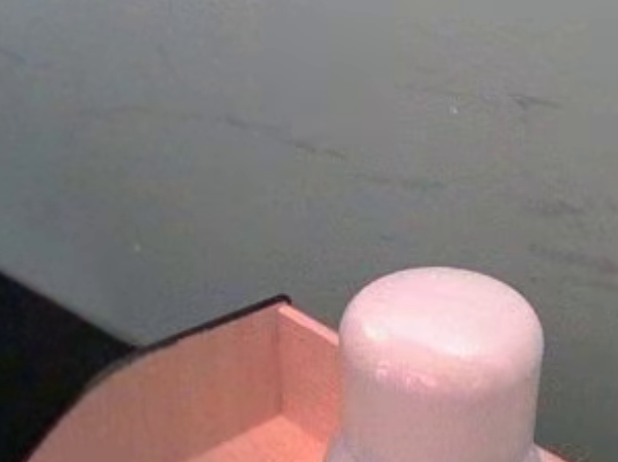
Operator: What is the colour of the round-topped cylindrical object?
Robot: Pale pinkish white
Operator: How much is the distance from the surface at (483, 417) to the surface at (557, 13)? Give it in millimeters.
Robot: 208 millimeters
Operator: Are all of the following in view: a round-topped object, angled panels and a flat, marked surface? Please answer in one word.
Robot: Yes
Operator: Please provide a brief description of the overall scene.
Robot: A smooth, round-topped cylindrical object stands in the foreground beside angled panels that resemble light wood. Behind them is a broad grey surface with faint darker marks, and a black area occupies the lower left.
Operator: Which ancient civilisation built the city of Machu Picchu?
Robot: Machu Picchu was built by the Inca civilisation.
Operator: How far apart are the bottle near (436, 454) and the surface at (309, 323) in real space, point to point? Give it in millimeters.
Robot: 202 millimeters
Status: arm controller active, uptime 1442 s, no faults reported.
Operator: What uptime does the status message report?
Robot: 1442 s
